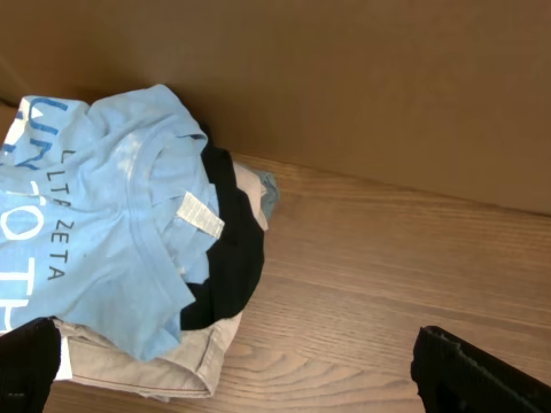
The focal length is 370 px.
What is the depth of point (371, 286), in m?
0.48
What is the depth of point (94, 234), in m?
0.32
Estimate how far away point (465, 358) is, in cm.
7.5
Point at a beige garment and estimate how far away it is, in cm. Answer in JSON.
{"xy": [180, 374], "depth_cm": 37.1}
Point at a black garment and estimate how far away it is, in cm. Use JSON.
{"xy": [223, 294], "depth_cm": 35.7}
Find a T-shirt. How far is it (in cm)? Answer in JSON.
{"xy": [88, 247], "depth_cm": 32.0}
